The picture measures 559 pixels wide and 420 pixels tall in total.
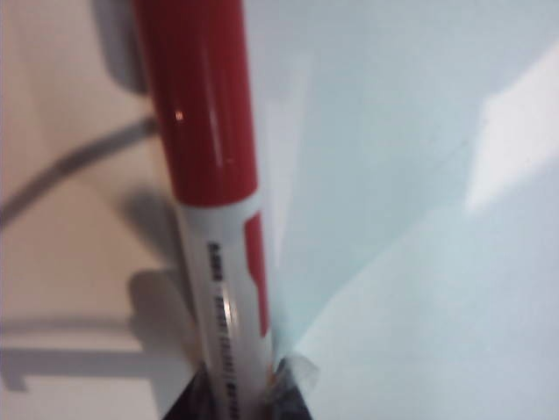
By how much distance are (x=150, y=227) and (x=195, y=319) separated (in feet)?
0.097

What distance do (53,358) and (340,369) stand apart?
8.3 cm

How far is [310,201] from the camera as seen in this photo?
3.53 inches

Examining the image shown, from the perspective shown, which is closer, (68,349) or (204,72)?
(204,72)

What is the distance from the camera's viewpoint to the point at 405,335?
0.353 feet

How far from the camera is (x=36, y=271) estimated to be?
10.2 centimetres

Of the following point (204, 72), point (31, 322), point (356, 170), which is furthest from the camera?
point (31, 322)

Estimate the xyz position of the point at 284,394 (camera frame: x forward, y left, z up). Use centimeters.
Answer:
(8.1, -0.1, -3.7)

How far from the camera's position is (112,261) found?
100 millimetres

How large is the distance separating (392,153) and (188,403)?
65 mm

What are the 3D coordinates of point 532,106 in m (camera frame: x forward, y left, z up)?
(0.078, -0.049, 0.020)

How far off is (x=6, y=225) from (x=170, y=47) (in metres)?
0.065

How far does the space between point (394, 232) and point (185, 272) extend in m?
0.052

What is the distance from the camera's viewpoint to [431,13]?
71 mm

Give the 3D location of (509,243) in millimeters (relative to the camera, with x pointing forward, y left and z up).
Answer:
(93, -53, -8)

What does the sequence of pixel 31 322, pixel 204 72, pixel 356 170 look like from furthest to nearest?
pixel 31 322 → pixel 356 170 → pixel 204 72

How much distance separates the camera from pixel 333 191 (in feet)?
0.289

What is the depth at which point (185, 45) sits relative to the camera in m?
0.063

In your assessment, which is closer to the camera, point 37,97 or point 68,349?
point 37,97

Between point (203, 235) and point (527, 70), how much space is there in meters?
0.069

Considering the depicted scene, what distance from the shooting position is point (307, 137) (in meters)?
0.083

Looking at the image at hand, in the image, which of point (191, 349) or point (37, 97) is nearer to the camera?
point (37, 97)

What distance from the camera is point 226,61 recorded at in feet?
0.215
